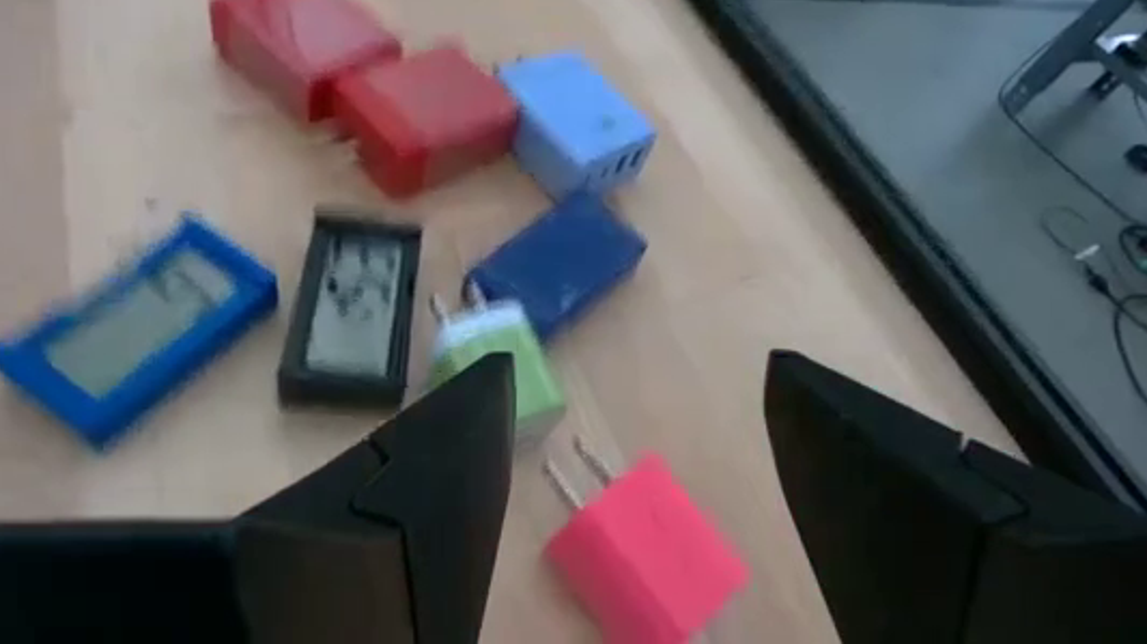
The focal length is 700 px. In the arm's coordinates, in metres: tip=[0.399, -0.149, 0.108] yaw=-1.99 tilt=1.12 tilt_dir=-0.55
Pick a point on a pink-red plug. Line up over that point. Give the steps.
Pink-red plug: at (646, 548)
Spot straight below the gripper: (510, 590)
Gap right in the image ≈ 0.027 m
Gap up in the image ≈ 0.002 m
Image right, in the arm's axes = (cos(yaw), sin(yaw)) = (cos(-1.99), sin(-1.99)) = (-0.407, -0.913)
Image up, in the arm's axes = (-sin(yaw), cos(yaw)) = (0.913, -0.407)
Move = gap right × image right + gap up × image up = 0.027 × (-0.407, -0.913) + 0.002 × (0.913, -0.407) = (-0.009, -0.025) m
Goal = tip + move = (0.399, -0.149) + (-0.009, -0.025) = (0.390, -0.174) m
Distance to move = √((-0.009)² + (-0.025)²) = 0.027 m
Lined up before the move (within 0.02 m)? 0.027 ≥ 0.02, so no
